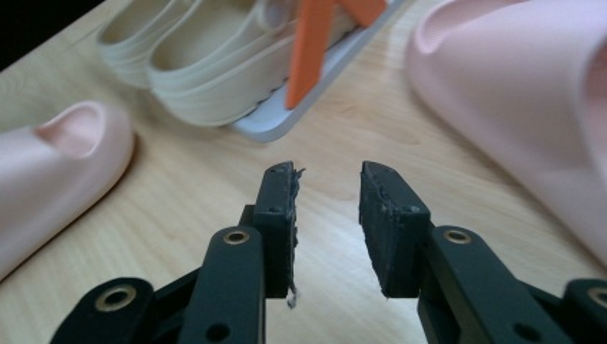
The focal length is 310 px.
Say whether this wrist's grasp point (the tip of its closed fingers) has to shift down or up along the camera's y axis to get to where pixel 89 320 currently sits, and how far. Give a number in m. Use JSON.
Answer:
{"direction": "down", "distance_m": 0.018}

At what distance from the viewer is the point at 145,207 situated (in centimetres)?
24.1

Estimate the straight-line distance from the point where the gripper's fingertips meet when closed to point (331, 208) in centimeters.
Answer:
8.9

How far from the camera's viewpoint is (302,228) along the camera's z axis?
197 millimetres

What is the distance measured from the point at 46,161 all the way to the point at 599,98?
342 millimetres

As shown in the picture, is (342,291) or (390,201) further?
(342,291)

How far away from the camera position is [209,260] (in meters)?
0.06

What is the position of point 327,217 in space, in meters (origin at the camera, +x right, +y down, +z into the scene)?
(0.015, 0.029, 0.197)

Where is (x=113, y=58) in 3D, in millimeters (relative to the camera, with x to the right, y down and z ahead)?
(-165, -99, 270)

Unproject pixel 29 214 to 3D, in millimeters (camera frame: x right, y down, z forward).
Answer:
(-196, 31, 222)

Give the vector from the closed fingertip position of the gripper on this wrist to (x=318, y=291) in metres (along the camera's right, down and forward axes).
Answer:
(0.000, 0.060, 0.061)

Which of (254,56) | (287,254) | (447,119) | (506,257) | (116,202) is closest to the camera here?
(287,254)

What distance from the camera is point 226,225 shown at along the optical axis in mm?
212

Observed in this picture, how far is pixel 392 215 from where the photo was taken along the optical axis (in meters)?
0.08

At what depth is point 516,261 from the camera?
0.514 feet

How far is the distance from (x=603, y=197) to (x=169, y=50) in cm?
28.6

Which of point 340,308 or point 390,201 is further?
point 340,308

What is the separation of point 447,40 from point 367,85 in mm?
75

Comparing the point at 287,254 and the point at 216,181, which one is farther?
the point at 216,181

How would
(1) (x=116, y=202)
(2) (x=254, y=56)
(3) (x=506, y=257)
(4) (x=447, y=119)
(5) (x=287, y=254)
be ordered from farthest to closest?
(1) (x=116, y=202), (2) (x=254, y=56), (4) (x=447, y=119), (3) (x=506, y=257), (5) (x=287, y=254)

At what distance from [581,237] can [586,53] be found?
0.09 metres

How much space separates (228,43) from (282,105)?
60 mm

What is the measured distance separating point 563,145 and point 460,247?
11.7 cm

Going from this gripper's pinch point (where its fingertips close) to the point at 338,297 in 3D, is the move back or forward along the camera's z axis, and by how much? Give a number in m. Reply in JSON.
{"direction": "forward", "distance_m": 0.057}

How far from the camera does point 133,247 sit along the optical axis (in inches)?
8.77

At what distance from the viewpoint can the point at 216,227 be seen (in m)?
0.21

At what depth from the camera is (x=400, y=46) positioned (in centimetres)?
26.6
